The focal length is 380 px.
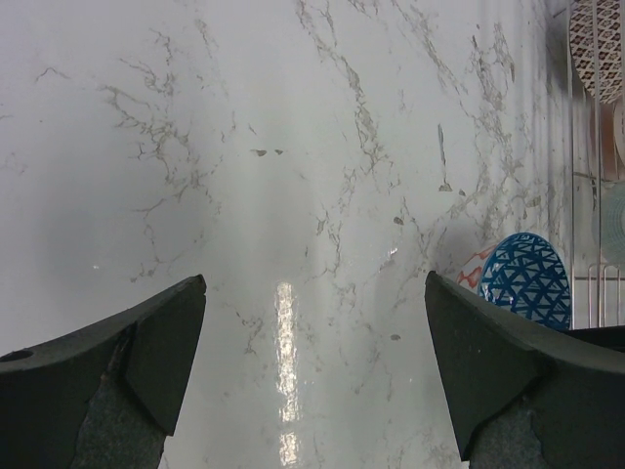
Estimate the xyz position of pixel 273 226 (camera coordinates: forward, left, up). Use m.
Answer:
(0.266, 0.030, 0.006)

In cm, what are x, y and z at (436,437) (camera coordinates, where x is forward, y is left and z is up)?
(32.4, -10.1, -17.2)

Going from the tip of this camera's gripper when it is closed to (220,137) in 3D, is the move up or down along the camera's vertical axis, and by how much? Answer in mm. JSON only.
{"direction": "up", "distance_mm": 83}

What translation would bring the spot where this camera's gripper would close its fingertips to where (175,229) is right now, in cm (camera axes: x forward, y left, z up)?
(8.6, 8.6, 2.3)

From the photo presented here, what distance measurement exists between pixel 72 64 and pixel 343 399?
0.278m

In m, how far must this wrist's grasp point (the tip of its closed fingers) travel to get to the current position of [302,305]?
0.128

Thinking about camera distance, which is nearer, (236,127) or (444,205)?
(236,127)

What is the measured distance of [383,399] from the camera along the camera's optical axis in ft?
0.989

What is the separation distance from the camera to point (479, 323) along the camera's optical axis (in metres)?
0.098

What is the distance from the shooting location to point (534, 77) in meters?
0.411

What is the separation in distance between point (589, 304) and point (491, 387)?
0.444m

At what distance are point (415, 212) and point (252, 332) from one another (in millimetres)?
167

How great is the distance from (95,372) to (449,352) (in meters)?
0.098

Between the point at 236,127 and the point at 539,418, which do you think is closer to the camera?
the point at 539,418

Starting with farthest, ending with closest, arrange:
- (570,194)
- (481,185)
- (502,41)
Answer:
1. (570,194)
2. (502,41)
3. (481,185)

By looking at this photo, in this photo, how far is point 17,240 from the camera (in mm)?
199

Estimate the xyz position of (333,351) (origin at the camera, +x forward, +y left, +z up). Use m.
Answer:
(0.283, -0.011, -0.085)

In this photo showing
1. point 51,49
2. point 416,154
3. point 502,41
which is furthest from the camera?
point 502,41

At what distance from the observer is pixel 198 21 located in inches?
9.77

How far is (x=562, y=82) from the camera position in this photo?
1.428 ft

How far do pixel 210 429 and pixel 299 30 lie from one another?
28.2 cm

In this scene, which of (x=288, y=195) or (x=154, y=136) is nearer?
(x=154, y=136)

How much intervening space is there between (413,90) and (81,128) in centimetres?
25.4

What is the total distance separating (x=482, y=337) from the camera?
97 millimetres

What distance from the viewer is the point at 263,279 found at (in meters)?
0.260

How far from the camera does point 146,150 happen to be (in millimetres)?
230

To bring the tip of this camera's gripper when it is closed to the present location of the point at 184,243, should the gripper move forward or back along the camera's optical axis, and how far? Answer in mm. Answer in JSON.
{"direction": "forward", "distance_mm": 89}
